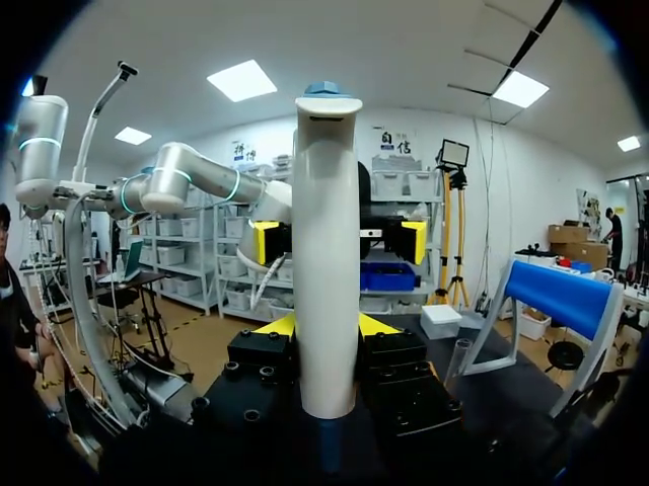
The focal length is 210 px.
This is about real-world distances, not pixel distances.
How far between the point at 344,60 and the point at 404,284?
2.131 meters

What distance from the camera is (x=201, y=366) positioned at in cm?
124.4

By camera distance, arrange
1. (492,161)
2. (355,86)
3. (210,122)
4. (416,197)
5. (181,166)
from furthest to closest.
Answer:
(210,122)
(492,161)
(355,86)
(416,197)
(181,166)

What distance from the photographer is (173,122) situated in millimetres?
2210

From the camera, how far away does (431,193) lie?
5.738 feet

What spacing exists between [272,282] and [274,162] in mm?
1217

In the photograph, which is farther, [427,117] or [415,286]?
[427,117]

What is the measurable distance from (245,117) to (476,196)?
3.228 meters

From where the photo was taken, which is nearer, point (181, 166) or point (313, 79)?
point (181, 166)

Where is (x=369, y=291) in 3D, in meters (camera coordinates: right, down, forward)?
(0.358, 0.480, 1.827)

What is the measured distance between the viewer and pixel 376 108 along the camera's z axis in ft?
7.626

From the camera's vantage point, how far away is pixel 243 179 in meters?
0.626

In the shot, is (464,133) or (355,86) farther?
(464,133)

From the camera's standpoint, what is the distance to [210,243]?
2585mm

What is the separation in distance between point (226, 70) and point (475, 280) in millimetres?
3588

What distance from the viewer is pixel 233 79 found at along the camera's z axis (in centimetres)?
158.8

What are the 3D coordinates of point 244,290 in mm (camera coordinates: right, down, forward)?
(-997, 632, 2346)

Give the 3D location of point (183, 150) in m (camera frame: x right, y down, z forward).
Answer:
(-0.387, -0.230, 0.437)

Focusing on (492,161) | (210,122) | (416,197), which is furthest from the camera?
(210,122)

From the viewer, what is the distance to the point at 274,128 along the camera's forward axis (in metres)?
2.585

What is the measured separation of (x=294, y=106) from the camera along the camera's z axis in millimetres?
2355

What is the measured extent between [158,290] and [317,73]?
12.008 ft

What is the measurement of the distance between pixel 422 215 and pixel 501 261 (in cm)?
160.2
